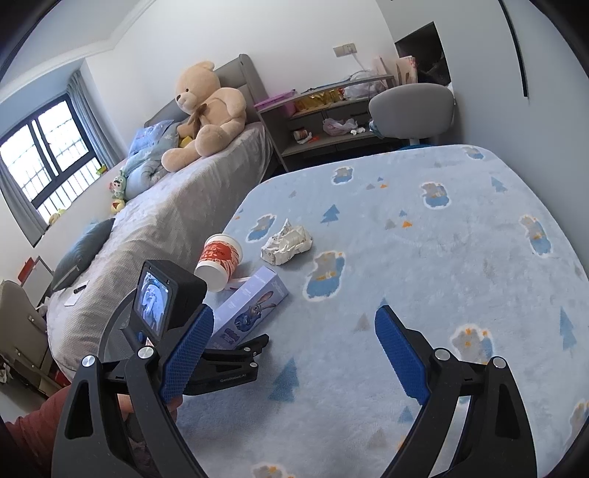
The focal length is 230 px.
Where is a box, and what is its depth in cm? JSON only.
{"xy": [254, 301], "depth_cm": 27.5}
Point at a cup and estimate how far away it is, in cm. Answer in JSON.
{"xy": [221, 254], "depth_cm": 33.6}
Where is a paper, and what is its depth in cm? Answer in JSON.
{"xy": [291, 241], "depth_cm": 33.4}
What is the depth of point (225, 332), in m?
0.256
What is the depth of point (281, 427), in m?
0.176
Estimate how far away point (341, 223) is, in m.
0.382
